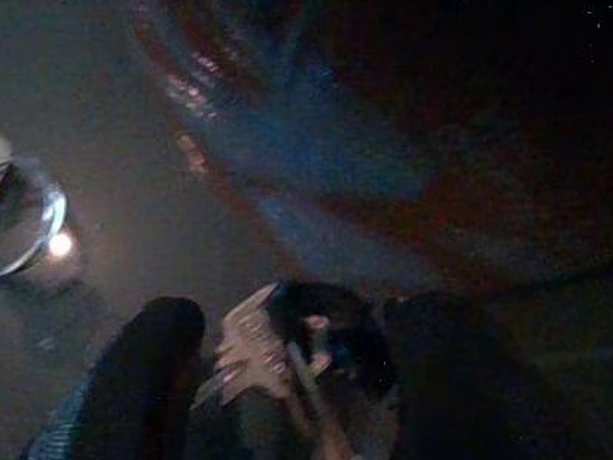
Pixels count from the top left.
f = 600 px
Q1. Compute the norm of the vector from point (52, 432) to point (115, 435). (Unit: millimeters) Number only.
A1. 8

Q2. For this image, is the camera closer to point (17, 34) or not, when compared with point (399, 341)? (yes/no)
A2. no

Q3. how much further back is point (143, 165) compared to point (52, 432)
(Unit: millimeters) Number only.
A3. 67

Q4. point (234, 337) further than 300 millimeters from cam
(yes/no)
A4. no

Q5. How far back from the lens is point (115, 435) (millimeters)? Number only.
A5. 65

